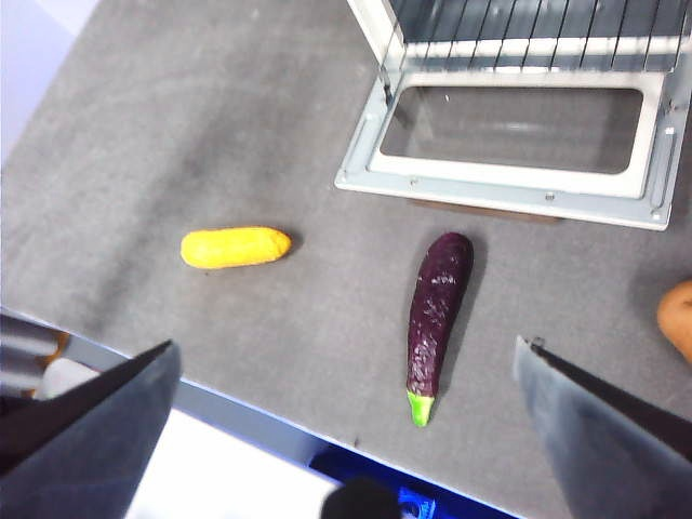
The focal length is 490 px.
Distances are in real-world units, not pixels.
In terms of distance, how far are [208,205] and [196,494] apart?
325 millimetres

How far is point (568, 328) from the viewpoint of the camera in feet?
1.32

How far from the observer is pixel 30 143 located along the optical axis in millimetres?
816

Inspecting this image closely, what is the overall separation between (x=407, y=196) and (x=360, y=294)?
108mm

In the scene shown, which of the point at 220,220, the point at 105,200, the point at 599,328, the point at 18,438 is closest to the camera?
the point at 18,438

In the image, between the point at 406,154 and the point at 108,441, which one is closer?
the point at 108,441

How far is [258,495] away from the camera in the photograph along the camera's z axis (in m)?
0.46

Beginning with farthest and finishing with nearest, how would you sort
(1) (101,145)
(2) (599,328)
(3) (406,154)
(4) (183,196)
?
(1) (101,145), (4) (183,196), (3) (406,154), (2) (599,328)

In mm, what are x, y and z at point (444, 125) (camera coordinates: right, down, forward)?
(96, -140, 517)

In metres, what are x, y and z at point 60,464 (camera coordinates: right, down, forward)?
(-0.050, 0.035, 0.082)

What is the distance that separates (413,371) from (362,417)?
0.07 m

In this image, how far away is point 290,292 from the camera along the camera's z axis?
0.52m

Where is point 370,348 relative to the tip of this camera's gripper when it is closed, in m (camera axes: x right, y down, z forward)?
(0.015, 0.060, 0.328)

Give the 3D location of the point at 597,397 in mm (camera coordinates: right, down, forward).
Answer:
(49, 28, 99)

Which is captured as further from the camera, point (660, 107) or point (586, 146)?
point (586, 146)

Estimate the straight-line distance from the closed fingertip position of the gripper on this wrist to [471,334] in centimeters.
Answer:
31.7

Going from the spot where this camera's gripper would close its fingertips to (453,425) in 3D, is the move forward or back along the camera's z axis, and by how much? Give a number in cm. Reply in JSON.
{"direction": "forward", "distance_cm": 27.7}

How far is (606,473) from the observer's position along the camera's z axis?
97 mm

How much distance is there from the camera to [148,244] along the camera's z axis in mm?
624

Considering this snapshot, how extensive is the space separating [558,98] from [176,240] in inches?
18.08

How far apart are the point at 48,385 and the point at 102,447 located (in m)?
0.63

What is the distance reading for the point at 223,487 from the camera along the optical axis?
47.2 centimetres

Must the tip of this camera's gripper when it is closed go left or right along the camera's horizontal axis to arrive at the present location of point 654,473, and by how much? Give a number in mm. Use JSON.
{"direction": "right", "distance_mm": 52}

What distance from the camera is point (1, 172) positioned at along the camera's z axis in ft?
2.69

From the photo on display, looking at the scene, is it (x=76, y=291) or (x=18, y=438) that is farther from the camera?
(x=76, y=291)

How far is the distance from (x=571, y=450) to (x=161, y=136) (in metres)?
0.70

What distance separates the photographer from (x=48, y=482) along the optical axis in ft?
0.26
